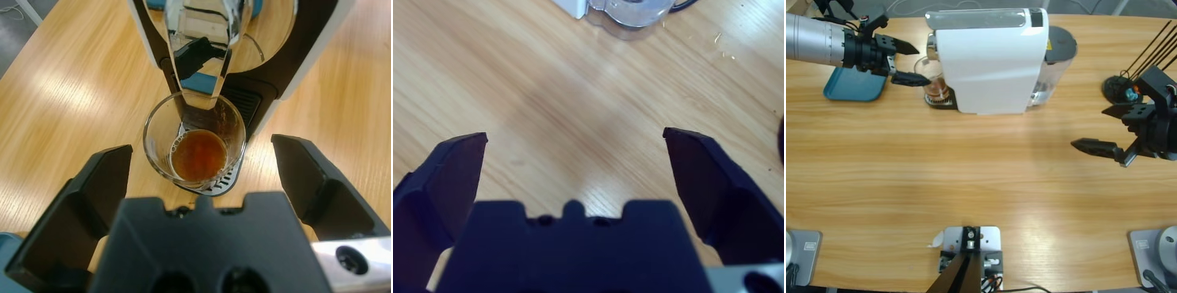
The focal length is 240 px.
| camera distance difference the spot at <773, 99> vs the spot at <700, 161> | 16 centimetres |
| camera distance difference the spot at <425, 116> vs the spot at <682, 186> | 12 centimetres |
| real distance the spot at <731, 33> to the spot at <656, 33> | 8 centimetres |
| depth reading for the spot at <731, 33> | 26 centimetres |
| lens-to-spot at <645, 181> distance | 24 centimetres |
| the spot at <656, 33> range from camera | 25 centimetres |
| Euclidean the spot at <645, 181>–the spot at <425, 116> | 23 centimetres |
